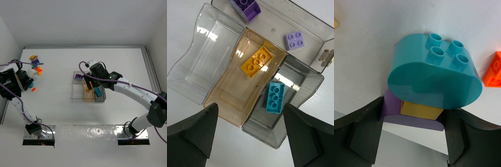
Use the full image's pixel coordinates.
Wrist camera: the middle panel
Estimate the distance between the camera and the teal brick located at (275, 97). The teal brick located at (275, 97) appears at a camera distance of 0.286 m.
What is the distance between the camera and the yellow brick located at (256, 62)? Along the camera's viewing axis, the yellow brick located at (256, 62) is 0.281 m out.
Determine whether the surface at (280, 56) or the surface at (206, 115) is closer to the camera. Comparing how far the surface at (280, 56) and the surface at (206, 115) are from the camera, the nearer is the surface at (206, 115).
